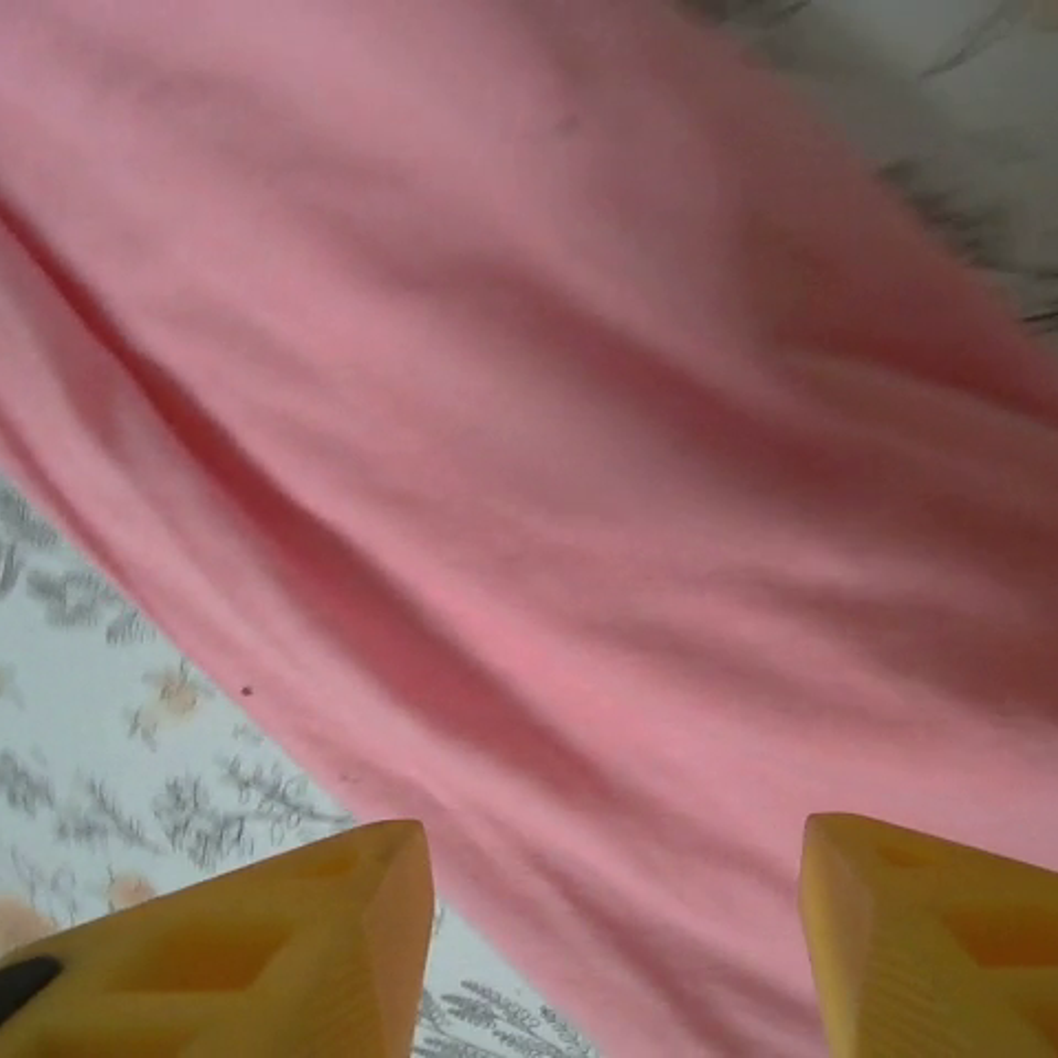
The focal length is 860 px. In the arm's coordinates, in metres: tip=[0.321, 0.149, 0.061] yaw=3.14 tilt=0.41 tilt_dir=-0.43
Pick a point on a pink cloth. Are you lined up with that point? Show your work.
Pink cloth: pixel (483, 369)
Spot straight below the gripper: (720, 680)
Gap right in the image ≈ -0.039 m
Gap up in the image ≈ 0.047 m
Image right, in the arm's axes = (cos(yaw), sin(yaw)) = (cos(3.14), sin(3.14)) = (-1.000, 0.002)
Image up, in the arm's axes = (-sin(yaw), cos(yaw)) = (-0.002, -1.000)
Move = gap right * image right + gap up * image up = -0.039 * (-1.000, 0.002) + 0.047 * (-0.002, -1.000) = (0.039, -0.047) m
Goal = tip + move = (0.321, 0.149) + (0.039, -0.047) = (0.360, 0.102) m
Length of the move = sqrt(0.039^2 + (-0.047)^2) = 0.061 m
Lined up (within 0.02 m)? 0.061 >= 0.02, so no
